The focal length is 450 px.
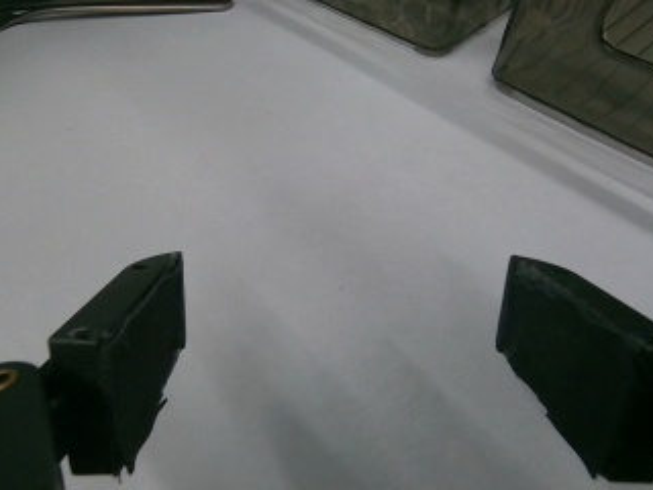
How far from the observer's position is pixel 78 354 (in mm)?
59

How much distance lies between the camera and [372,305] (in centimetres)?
13.9

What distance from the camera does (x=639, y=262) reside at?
0.147 metres

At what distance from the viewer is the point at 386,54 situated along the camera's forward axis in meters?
0.219

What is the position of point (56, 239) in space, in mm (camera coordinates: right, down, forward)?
(-100, -2, 156)

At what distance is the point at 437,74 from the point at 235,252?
129 millimetres

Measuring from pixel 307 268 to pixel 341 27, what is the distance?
0.497 ft

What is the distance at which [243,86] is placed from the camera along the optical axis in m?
0.208

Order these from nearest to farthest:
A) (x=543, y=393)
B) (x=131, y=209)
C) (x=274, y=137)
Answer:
(x=543, y=393)
(x=131, y=209)
(x=274, y=137)

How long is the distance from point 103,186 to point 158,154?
0.085 feet

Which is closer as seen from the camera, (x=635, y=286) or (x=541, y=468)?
(x=541, y=468)

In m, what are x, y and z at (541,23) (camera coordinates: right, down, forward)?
(0.080, -0.083, 0.170)

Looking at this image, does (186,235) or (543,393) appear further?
(186,235)

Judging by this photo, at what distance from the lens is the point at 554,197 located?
0.164 m

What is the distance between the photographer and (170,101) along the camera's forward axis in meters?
0.203

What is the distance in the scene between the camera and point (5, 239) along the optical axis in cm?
15.7

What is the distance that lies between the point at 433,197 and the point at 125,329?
12.5 cm

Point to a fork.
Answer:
[70,9]
